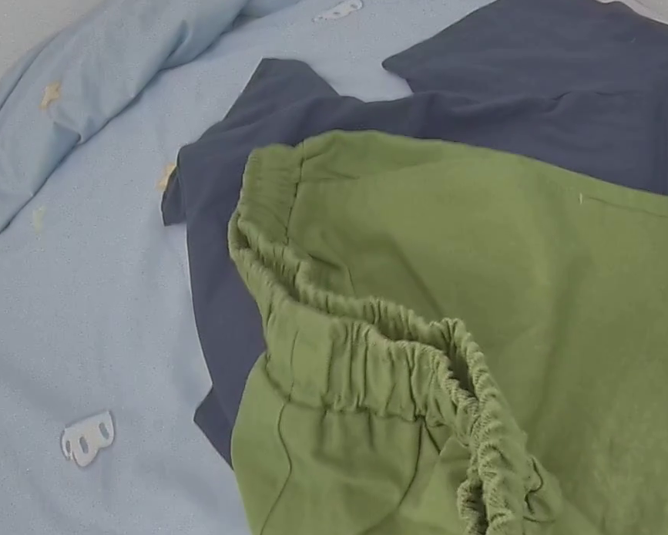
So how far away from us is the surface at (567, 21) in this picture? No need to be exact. It's about 29 cm away.
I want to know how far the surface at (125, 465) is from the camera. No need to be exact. The surface at (125, 465) sits about 23 cm away.
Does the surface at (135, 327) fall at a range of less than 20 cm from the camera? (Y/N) N
